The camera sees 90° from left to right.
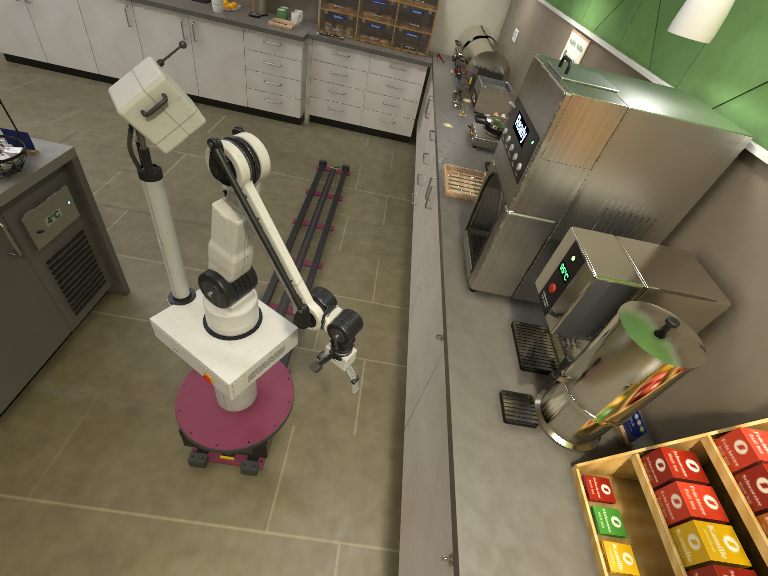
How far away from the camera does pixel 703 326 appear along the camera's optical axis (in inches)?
40.16

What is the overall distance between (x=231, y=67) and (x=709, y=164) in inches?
159.55

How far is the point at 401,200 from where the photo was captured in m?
3.481

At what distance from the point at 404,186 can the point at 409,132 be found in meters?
0.926

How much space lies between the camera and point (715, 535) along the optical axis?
754 mm

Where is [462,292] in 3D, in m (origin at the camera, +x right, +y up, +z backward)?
(0.297, -0.017, -1.452)

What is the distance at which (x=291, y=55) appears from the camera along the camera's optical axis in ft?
11.994

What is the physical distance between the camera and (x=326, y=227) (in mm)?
2927

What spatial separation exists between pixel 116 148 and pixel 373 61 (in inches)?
96.34

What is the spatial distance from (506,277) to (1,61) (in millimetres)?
5537

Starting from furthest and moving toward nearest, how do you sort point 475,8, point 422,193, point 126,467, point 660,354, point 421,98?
point 421,98, point 475,8, point 422,193, point 126,467, point 660,354

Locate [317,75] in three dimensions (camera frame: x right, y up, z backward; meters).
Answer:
(-0.675, 2.156, -3.897)

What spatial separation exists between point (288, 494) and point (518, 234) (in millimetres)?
1404

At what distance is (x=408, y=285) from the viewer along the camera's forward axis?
2699 mm

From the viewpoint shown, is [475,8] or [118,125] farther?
[475,8]

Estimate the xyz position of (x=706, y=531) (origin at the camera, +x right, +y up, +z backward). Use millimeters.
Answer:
(635, -479, -756)

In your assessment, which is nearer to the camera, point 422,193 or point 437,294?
point 437,294

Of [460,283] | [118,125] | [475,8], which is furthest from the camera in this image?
[475,8]

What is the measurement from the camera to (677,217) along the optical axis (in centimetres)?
117.0

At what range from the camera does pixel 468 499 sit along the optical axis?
3.042 ft

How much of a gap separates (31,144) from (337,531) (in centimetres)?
195.7

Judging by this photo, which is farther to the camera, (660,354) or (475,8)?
(475,8)

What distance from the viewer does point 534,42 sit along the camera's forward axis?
111.52 inches
